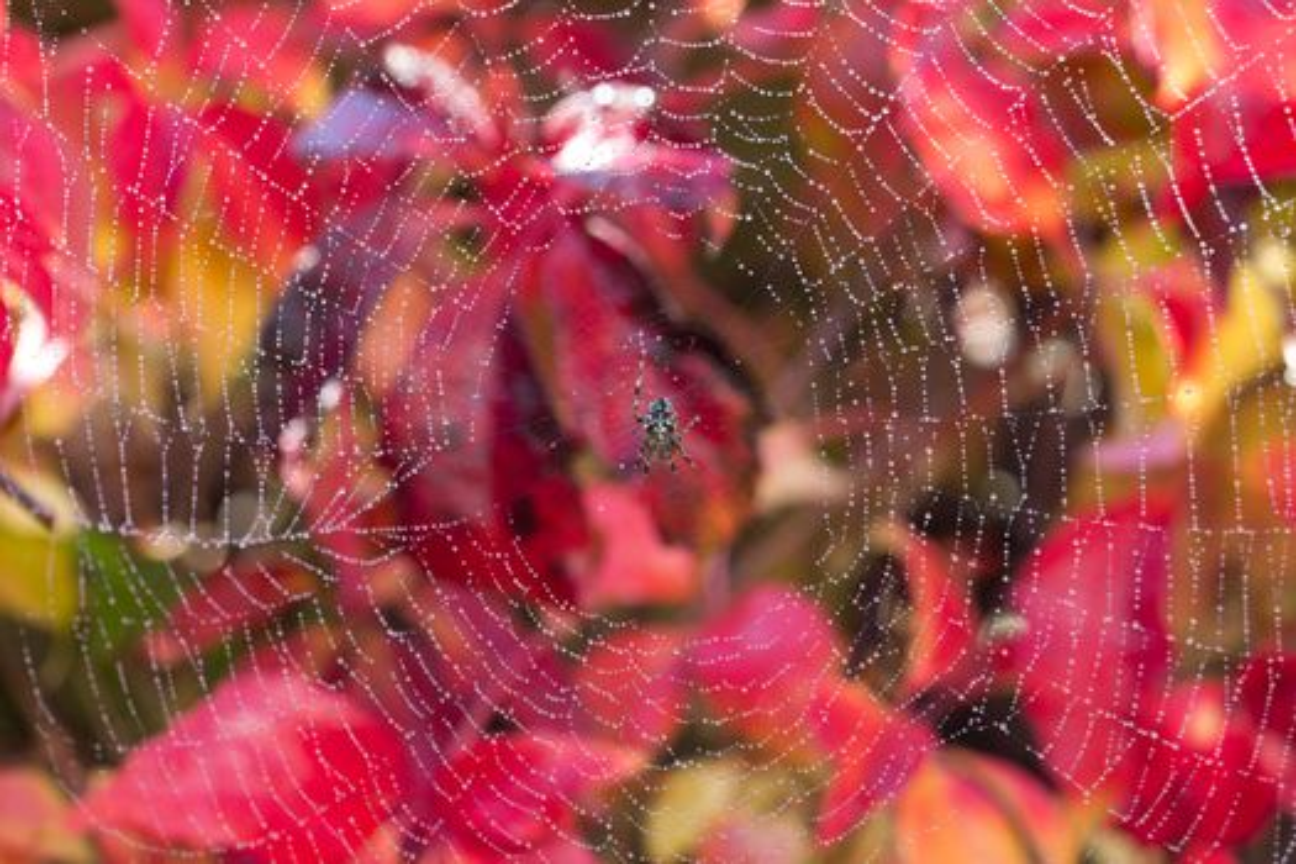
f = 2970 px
camera to the spider at column 660, row 433 distance pls
I need it in m. Number only. 0.625
So how far away from us is the pink leaf at column 1094, row 640 in this picture? I need it in m. Number only. 0.624
I'm checking: the red leaf at column 482, row 452 further than 1m from the camera? (Y/N) N
Estimate the real-world distance between the spider at column 660, row 433 and the red leaf at column 482, row 452. I need it in m. Number only. 0.038
Give me the range from the camera to the point at column 531, row 569. I need it in m. Number only. 0.628
How far is the point at column 531, row 569 from the pink leaf at column 1094, row 640? I need it in m. Number only. 0.119
Tell me the distance from the viewpoint to the point at column 1250, row 628. I need it in m. Number only. 0.618
I'm wondering how far the point at column 630, row 564 is from the point at column 1250, row 628. I need it in m. Number only. 0.130
